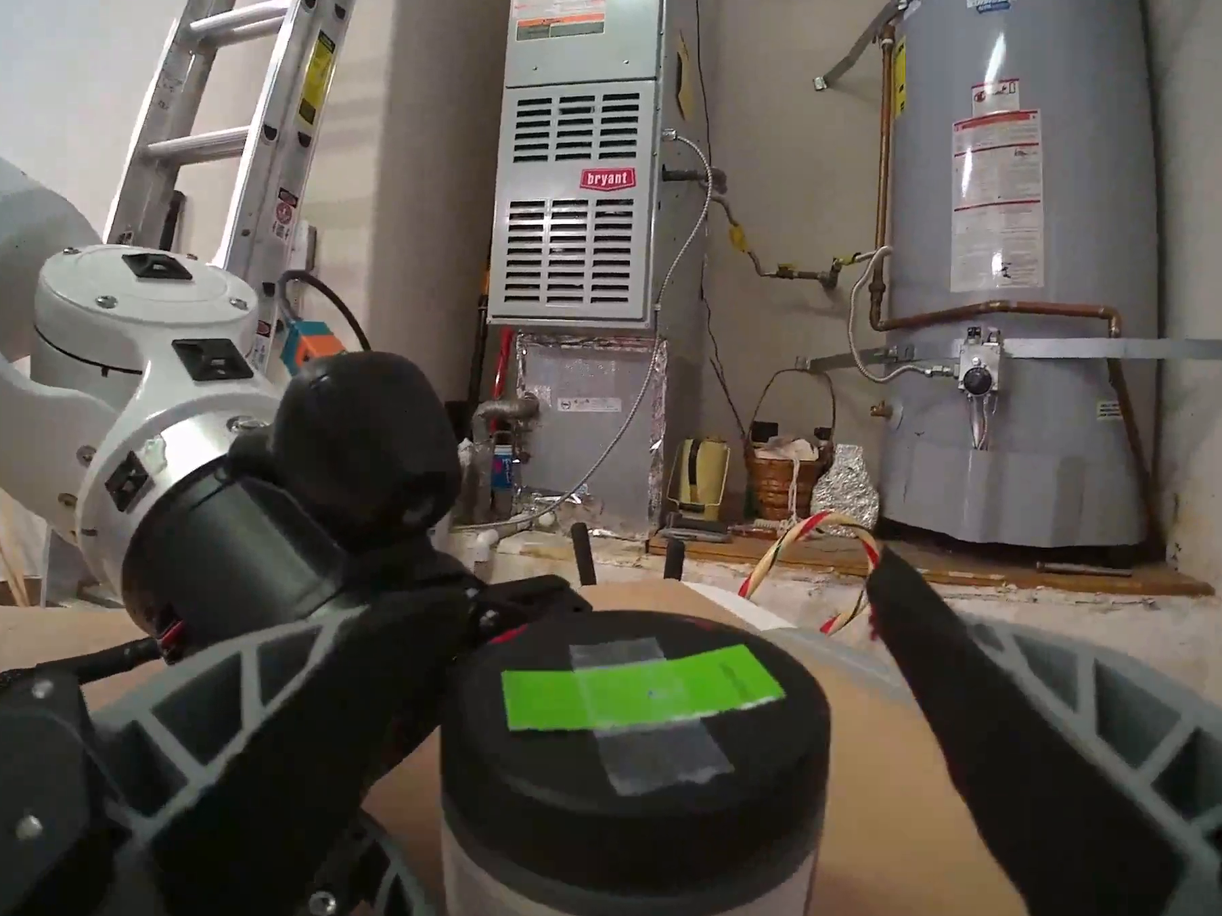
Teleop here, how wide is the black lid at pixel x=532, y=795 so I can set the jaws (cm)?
A grasp on the black lid at pixel x=532, y=795 requires a jaw opening of about 6.2 centimetres.
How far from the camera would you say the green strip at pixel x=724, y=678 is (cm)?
The green strip at pixel x=724, y=678 is at a depth of 12.0 centimetres.
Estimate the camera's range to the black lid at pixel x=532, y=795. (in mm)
Along the camera's viewing axis, the black lid at pixel x=532, y=795 is 87 millimetres out.
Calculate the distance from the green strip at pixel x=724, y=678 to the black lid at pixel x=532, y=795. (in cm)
A straight line from the green strip at pixel x=724, y=678 to the black lid at pixel x=532, y=795 would be 4.5 centimetres long.
